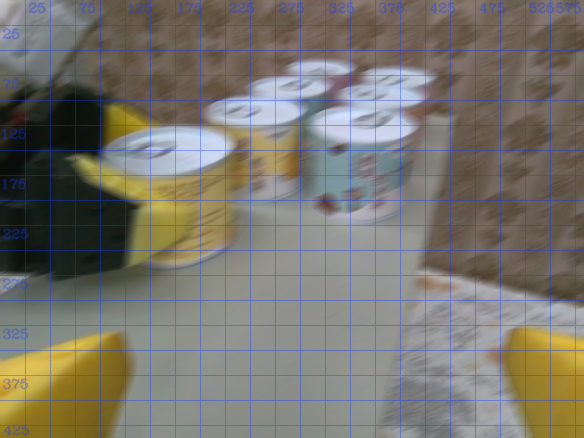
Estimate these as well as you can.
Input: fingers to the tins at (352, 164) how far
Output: 170 millimetres.
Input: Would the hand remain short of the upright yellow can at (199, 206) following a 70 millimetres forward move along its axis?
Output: Yes.
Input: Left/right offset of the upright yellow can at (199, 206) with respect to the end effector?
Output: Left by 63 millimetres.
